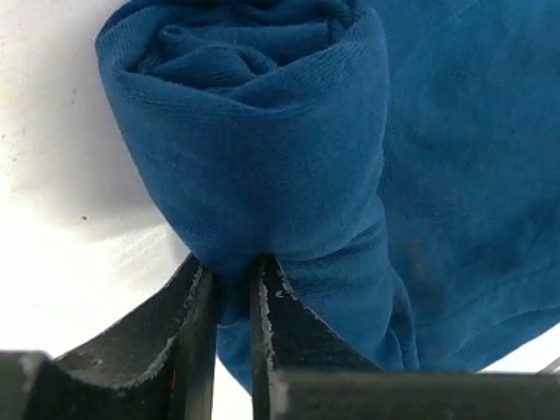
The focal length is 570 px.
Q1. Let me know the depth of the tight coil near [263, 114].
(a) 5 centimetres
(b) 49 centimetres
(c) 11 centimetres
(d) 24 centimetres
A1. (c)

Q2. I want to know how far the point at [445, 226] is from the camera.
(a) 2 centimetres
(b) 21 centimetres
(c) 5 centimetres
(d) 10 centimetres
A2. (b)

Q3. Estimate depth: the point at [267, 72].
(a) 9 centimetres
(b) 6 centimetres
(c) 4 centimetres
(d) 12 centimetres
A3. (d)

Q4. In terms of distance to the camera, which is greater: the point at [477, 352] or the point at [31, 69]?
(a) the point at [477, 352]
(b) the point at [31, 69]
A4. (a)

